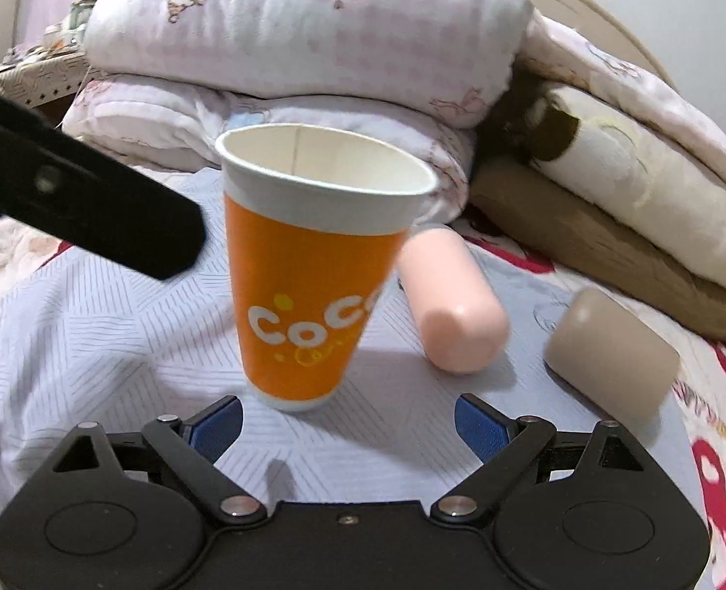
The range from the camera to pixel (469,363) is 8.9 inches.
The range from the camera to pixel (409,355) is 9.7 inches.
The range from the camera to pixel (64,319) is 7.7 inches.
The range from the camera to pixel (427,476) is 7.0 inches.
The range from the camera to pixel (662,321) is 16.9 inches.
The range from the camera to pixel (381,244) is 5.0 inches.
